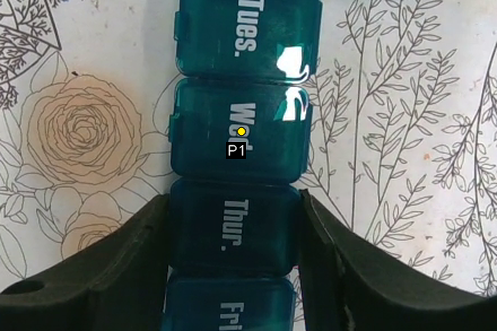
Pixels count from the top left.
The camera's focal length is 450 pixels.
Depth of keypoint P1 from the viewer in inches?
I'd say 5.1 inches.
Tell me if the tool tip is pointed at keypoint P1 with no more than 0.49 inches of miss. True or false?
False.
